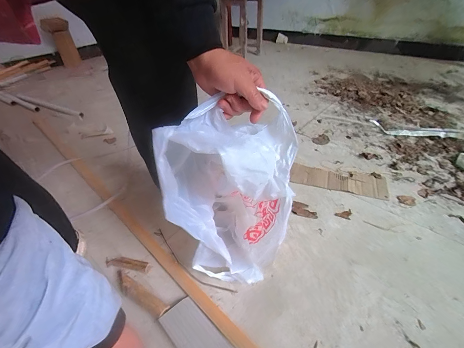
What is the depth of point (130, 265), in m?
0.542
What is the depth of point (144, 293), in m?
0.485
